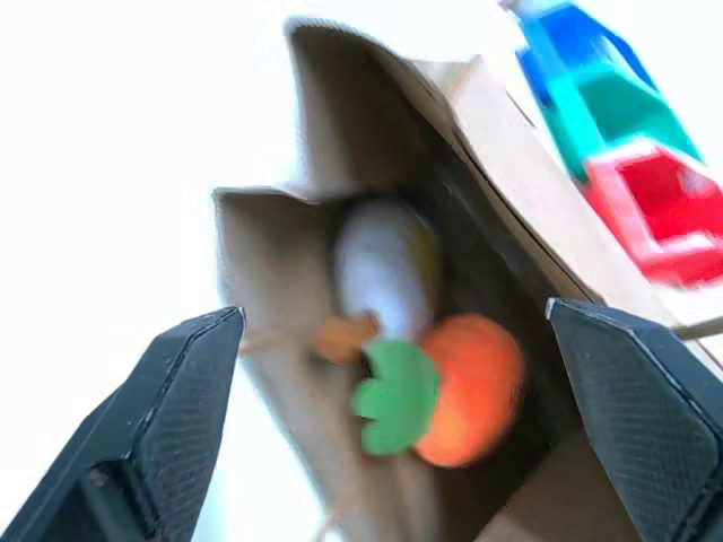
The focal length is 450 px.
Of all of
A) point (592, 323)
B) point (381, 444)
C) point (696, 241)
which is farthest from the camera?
point (696, 241)

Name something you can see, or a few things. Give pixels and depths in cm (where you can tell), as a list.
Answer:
- egg toy [380,265]: 20.4 cm
- carrot [470,391]
- bag [271,259]

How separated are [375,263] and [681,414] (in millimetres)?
150

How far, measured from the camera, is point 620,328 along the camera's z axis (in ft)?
0.249

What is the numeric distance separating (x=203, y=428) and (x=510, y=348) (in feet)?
0.487

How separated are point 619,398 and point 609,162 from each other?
41.8cm

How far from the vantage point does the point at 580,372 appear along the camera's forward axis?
3.46 inches

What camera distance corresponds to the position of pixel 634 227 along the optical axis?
39.7 centimetres

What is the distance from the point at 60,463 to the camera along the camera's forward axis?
5.6 centimetres

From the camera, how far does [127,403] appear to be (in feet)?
0.206

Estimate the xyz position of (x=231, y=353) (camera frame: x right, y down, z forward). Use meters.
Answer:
(-0.026, 0.018, 0.093)

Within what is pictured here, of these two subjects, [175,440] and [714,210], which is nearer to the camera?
[175,440]

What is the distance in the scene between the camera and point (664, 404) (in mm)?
64

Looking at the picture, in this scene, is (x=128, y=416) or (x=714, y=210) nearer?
(x=128, y=416)

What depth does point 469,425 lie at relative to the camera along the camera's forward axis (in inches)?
6.73

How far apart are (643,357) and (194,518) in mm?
76

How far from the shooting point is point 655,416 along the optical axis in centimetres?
6.6

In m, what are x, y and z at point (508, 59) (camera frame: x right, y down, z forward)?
(0.181, -0.250, 0.521)
